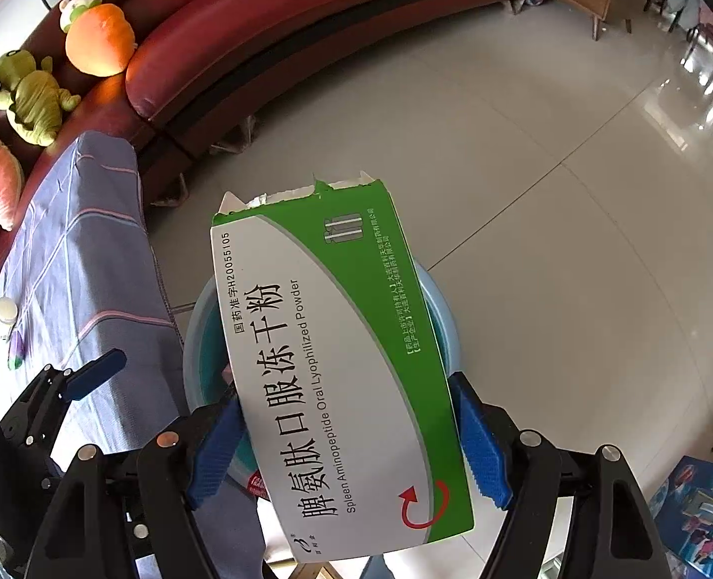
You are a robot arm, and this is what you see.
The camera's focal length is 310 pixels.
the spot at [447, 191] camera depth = 26.9 inches
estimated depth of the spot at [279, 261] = 4.2 inches
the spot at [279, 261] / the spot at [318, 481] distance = 3.1 inches
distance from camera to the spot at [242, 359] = 3.9 inches
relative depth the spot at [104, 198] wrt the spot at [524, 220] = -13.2 inches
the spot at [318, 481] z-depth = 3.6 inches
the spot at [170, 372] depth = 9.9 inches
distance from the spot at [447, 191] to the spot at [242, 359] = 27.0 inches
